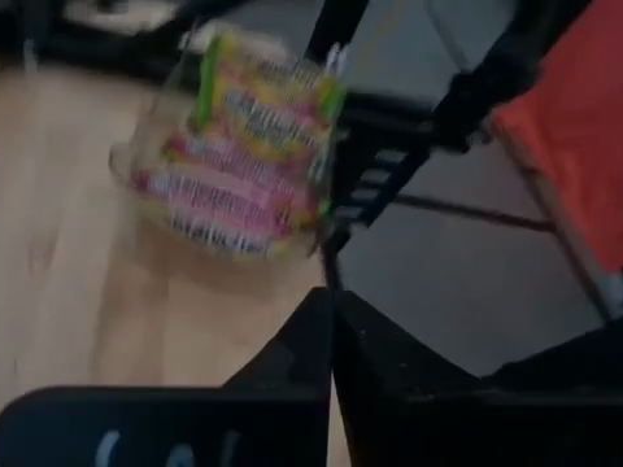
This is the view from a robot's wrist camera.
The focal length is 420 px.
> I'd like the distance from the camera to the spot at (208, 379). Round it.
Approximately 33 cm.
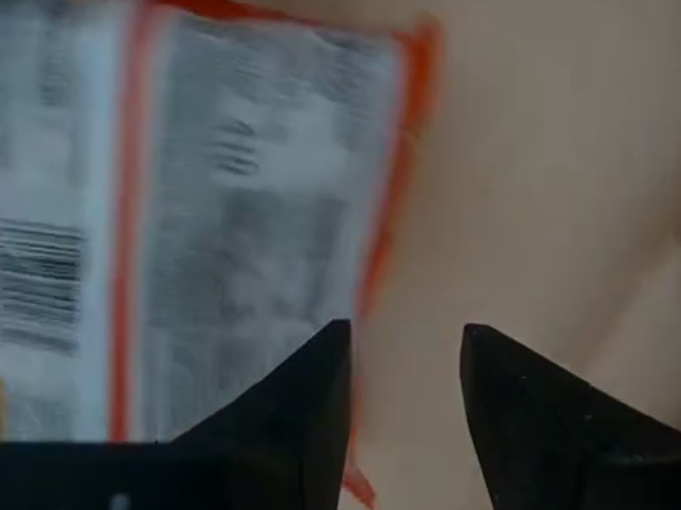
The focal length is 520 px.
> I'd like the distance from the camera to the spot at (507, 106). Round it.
Approximately 15 cm.
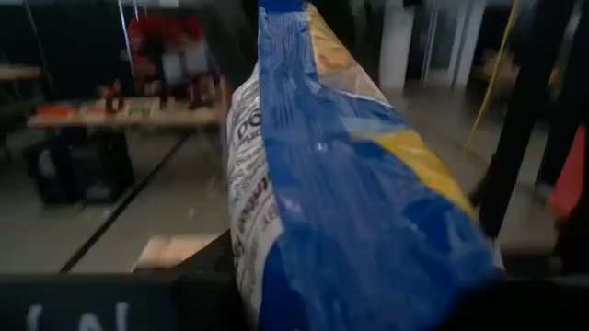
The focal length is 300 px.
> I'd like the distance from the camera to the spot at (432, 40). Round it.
Approximately 505 cm.
